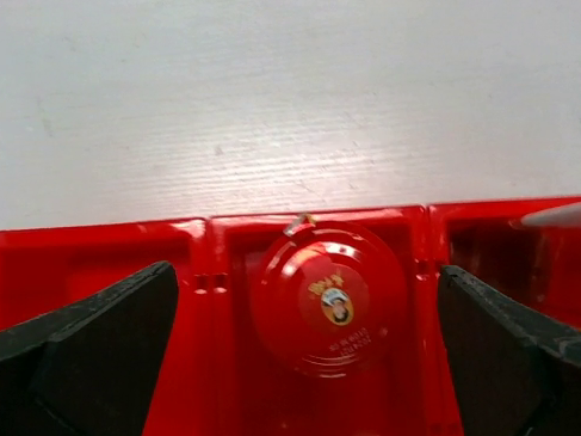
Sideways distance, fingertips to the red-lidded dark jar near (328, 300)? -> 0.8 cm right
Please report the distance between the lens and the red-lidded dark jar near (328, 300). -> ~19.0 cm
